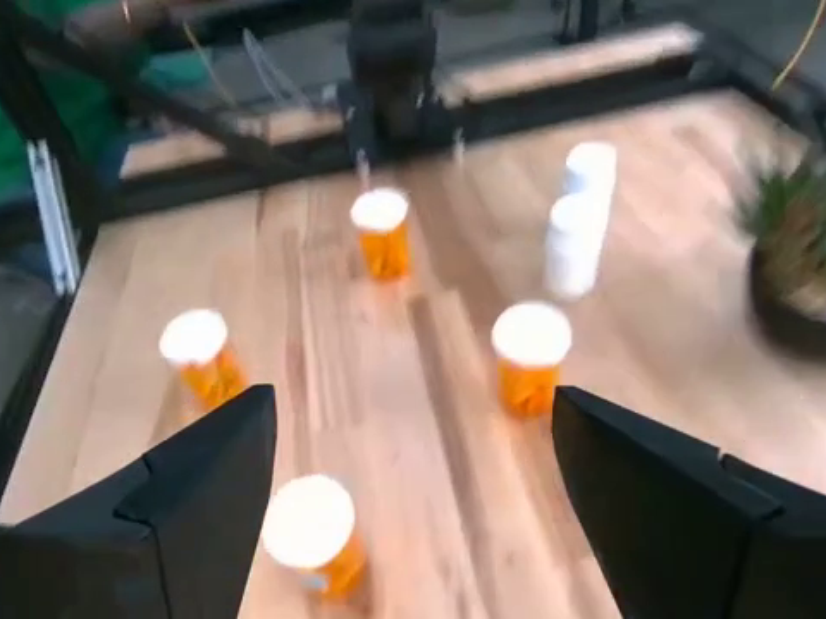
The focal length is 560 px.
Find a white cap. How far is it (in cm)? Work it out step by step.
Pixel: (312, 509)
Edge pixels: (293, 568), (324, 475)
Size in pixels = sqrt((324 - 293)^2 + (568 - 475)^2) = 98 px
Real size ≈ 4.7 cm
Depth = focal length * real size / size in pixels = 560 * 4.7 / 98 = 26.9 cm
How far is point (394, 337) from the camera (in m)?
0.442
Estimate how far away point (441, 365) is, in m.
0.415
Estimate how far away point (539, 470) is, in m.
0.345
